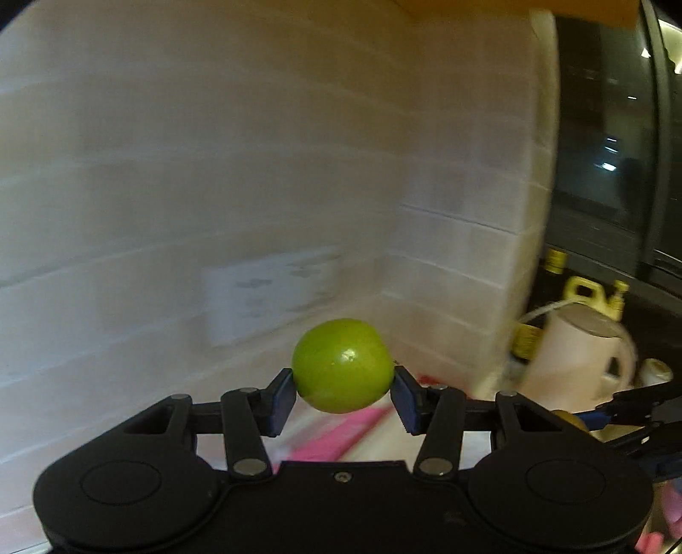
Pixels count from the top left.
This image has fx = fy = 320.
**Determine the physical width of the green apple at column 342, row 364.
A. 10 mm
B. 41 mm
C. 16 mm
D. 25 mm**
B. 41 mm

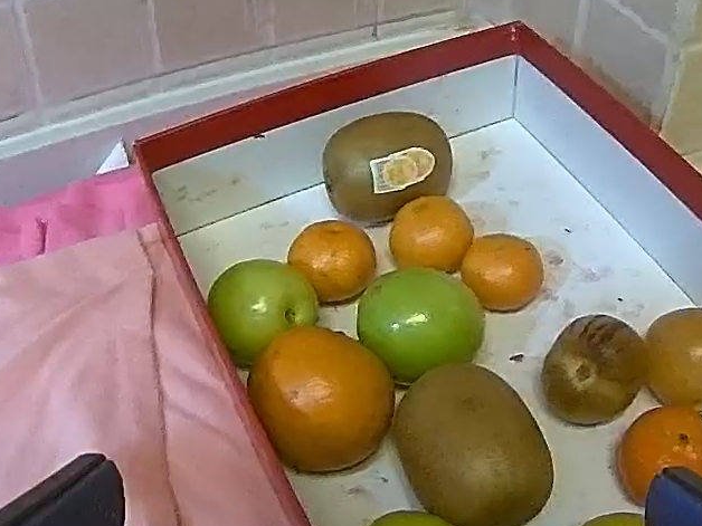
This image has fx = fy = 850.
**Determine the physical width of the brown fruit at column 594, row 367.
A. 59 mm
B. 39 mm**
B. 39 mm

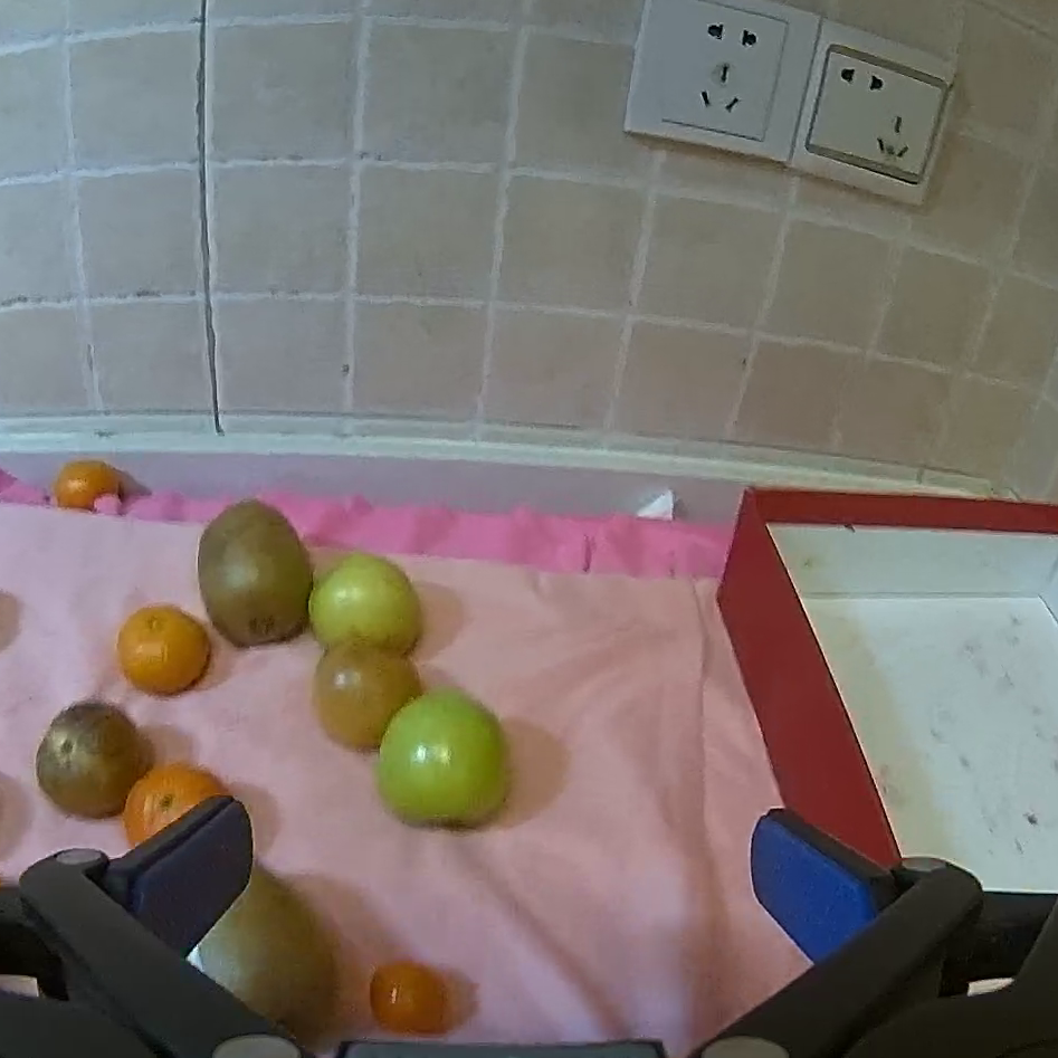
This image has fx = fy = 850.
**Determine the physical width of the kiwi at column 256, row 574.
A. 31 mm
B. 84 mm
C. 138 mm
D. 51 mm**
D. 51 mm

